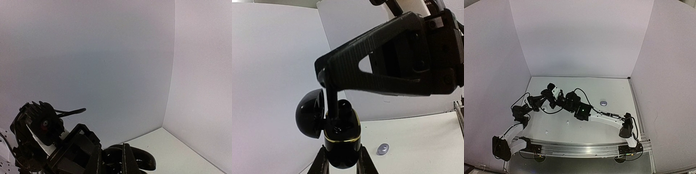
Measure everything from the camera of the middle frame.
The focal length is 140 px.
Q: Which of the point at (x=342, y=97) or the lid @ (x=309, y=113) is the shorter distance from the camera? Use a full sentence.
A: Out of the point at (x=342, y=97) and the lid @ (x=309, y=113), closest to the camera is the lid @ (x=309, y=113).
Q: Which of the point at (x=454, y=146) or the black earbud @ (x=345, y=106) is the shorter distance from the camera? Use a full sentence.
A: Out of the point at (x=454, y=146) and the black earbud @ (x=345, y=106), closest to the camera is the black earbud @ (x=345, y=106).
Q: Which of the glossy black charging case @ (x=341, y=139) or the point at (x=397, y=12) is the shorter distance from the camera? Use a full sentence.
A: Out of the glossy black charging case @ (x=341, y=139) and the point at (x=397, y=12), closest to the camera is the glossy black charging case @ (x=341, y=139).
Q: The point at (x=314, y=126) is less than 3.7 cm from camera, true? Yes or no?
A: No.
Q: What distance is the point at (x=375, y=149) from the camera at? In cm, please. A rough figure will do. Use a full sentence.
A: Along the camera's viewing axis, the point at (x=375, y=149) is 63 cm out.
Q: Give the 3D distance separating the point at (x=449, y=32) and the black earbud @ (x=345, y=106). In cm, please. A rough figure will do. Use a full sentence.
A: The vector from the point at (x=449, y=32) to the black earbud @ (x=345, y=106) has a length of 10 cm.
